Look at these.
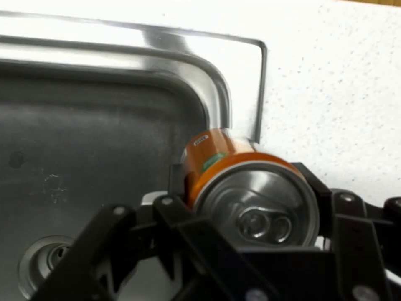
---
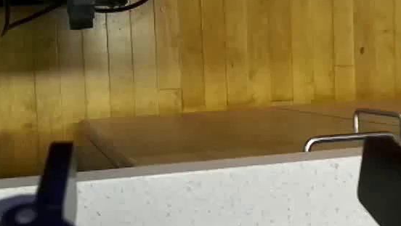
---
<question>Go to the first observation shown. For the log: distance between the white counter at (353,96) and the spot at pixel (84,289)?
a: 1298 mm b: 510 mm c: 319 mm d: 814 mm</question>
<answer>c: 319 mm</answer>
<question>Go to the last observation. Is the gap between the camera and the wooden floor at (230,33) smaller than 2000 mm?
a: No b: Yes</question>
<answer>b: Yes</answer>
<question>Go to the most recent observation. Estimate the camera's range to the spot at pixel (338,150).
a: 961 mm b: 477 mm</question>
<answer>b: 477 mm</answer>
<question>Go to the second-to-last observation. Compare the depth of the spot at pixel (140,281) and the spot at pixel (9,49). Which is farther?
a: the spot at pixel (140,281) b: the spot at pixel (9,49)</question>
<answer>a: the spot at pixel (140,281)</answer>
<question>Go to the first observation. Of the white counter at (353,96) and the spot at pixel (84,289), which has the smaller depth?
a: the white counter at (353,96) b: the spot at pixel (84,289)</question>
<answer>b: the spot at pixel (84,289)</answer>
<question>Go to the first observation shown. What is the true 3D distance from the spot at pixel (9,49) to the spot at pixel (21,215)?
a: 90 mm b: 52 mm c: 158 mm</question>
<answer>c: 158 mm</answer>
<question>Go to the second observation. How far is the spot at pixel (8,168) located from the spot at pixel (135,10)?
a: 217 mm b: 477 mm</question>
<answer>b: 477 mm</answer>
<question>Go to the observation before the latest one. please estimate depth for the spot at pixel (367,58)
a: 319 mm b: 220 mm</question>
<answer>a: 319 mm</answer>
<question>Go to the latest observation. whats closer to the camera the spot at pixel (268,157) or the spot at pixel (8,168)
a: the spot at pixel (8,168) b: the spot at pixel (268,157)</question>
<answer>b: the spot at pixel (268,157)</answer>
